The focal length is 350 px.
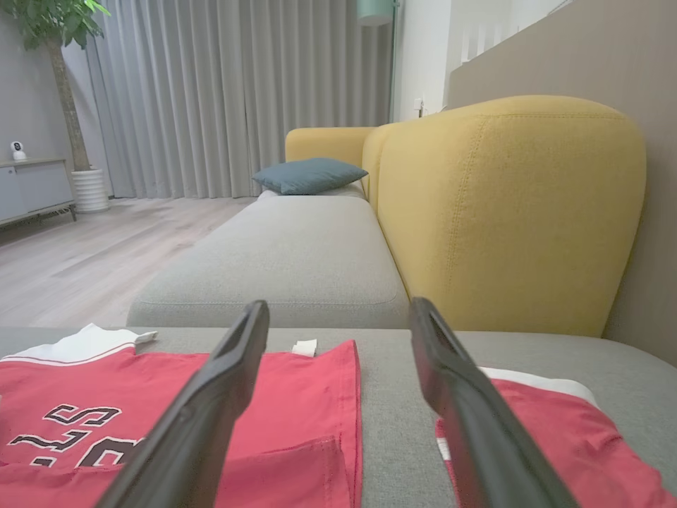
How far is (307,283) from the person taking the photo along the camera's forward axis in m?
0.679

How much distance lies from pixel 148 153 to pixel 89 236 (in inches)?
65.75

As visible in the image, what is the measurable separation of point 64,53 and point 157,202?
151.3 cm

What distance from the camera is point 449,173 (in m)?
0.552

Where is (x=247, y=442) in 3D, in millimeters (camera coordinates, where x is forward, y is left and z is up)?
(271, 75, -155)

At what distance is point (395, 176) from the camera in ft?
3.549

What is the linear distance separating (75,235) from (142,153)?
1622 millimetres

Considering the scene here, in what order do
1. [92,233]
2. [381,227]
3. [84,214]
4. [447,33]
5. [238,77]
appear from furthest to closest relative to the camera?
1. [238,77]
2. [84,214]
3. [92,233]
4. [447,33]
5. [381,227]

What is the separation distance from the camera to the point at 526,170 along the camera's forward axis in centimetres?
49.9

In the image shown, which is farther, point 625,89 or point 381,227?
point 381,227

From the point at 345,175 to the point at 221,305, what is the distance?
128.0cm

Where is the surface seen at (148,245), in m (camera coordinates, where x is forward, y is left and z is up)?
(2.169, 1.195, 0.055)

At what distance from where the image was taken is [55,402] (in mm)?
315

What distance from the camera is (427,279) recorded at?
0.629 meters

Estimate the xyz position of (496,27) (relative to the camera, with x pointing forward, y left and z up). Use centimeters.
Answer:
(159.5, -69.7, 99.8)

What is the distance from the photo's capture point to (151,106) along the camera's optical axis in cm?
358.3

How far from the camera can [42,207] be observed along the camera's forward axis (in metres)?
2.479

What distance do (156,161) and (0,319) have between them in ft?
9.401

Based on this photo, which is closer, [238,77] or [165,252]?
[165,252]

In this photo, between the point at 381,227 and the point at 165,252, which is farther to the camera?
the point at 165,252

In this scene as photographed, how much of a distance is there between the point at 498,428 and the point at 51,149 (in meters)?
3.941

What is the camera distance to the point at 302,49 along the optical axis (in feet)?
11.272

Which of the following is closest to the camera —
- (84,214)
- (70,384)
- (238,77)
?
(70,384)
